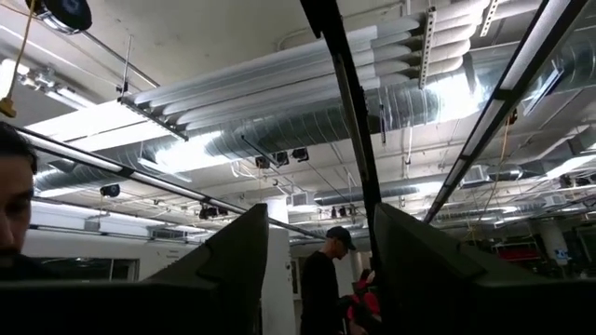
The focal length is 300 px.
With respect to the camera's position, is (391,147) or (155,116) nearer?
(155,116)

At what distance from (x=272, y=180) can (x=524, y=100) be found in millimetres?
3714

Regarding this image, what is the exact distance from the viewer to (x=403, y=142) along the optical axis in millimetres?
4288

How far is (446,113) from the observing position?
2.632m

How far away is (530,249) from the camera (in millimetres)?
5549

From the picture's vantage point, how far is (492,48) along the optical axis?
2.380 m

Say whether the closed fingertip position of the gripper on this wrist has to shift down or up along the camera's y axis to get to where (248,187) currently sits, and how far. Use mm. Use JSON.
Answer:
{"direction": "down", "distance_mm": 395}

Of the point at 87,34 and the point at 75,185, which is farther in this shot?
the point at 75,185

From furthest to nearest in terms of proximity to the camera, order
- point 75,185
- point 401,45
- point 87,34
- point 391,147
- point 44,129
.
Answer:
1. point 391,147
2. point 75,185
3. point 44,129
4. point 87,34
5. point 401,45

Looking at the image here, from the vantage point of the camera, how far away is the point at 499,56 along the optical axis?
233.4 centimetres

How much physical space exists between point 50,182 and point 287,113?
301.5 centimetres

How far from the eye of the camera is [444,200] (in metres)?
4.379

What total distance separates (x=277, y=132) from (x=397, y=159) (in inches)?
105.21

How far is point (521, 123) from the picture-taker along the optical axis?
12.830 feet

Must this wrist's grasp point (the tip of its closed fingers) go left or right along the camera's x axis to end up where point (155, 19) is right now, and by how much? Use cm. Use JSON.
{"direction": "left", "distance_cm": 101.5}

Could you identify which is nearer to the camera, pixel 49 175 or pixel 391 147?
pixel 49 175

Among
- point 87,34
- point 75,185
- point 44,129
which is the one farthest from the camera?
point 75,185

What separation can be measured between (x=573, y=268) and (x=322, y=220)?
173.08 inches

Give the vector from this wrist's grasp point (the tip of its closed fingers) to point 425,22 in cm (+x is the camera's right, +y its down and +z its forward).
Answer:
(68.7, -79.0, 151.7)

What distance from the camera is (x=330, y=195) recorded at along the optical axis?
5.918 m

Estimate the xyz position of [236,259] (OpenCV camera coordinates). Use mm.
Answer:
(-13, 21, 66)

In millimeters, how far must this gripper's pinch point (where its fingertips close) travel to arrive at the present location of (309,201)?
5878

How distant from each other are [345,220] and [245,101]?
4.523 metres

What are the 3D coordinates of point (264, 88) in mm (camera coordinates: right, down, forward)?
(-233, -545, 2161)

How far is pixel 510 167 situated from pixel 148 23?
18.832 ft

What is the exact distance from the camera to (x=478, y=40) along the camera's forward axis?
2.407 metres

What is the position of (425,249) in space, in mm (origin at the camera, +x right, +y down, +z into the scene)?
(31, 21, 73)
